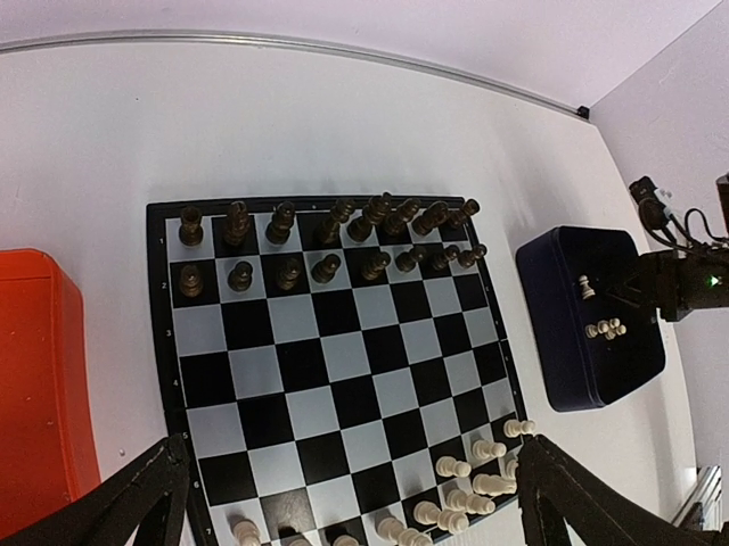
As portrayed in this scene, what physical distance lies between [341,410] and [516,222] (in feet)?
0.947

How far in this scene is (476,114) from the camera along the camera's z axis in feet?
1.495

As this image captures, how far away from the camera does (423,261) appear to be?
31.7 centimetres

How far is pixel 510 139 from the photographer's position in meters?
0.466

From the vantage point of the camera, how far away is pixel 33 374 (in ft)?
0.613

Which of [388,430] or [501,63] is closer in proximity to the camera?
[388,430]

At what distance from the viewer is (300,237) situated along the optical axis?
282 millimetres

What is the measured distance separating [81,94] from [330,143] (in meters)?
0.241

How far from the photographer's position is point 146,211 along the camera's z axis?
0.245 m

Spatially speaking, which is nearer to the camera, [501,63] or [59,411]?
[59,411]

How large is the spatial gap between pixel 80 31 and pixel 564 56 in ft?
2.233

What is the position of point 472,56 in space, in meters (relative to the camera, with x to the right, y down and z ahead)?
(0.172, -0.307, 0.490)

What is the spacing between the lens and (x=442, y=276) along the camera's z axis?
0.319m

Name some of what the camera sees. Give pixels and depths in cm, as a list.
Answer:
- black chessmen [330, 229]: 27.7 cm

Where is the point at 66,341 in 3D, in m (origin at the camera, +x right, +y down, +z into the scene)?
(-0.164, 0.043, 0.176)

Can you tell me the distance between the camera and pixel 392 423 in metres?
0.257

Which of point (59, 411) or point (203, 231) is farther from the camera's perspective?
point (203, 231)

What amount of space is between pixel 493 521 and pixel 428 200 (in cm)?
29.6
